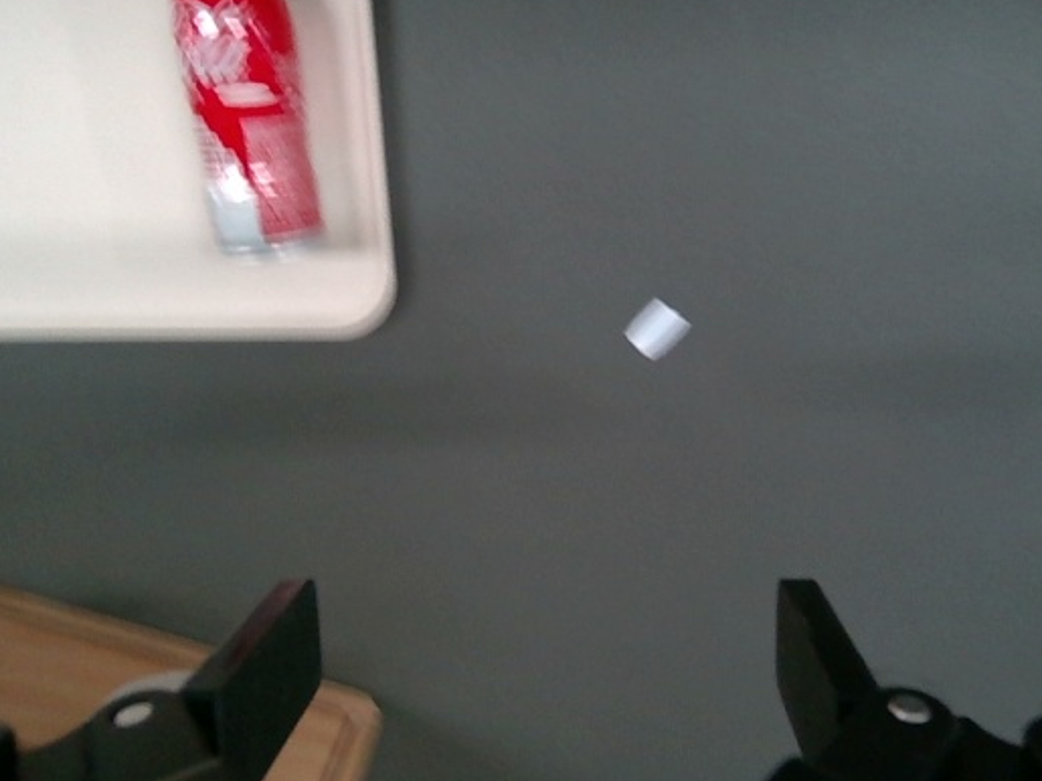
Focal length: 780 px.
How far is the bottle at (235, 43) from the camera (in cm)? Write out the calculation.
Actual size ≈ 4.9 cm
Edge pixels: (180, 54), (292, 32)
Apparent size = √((292 - 180)² + (54 - 32)²) = 114 px
Distance = focal length · actual size / apparent size = 780 · 4.9 / 114 = 33.5 cm
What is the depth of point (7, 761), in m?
0.093
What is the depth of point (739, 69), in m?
0.395
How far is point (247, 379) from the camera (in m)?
0.444
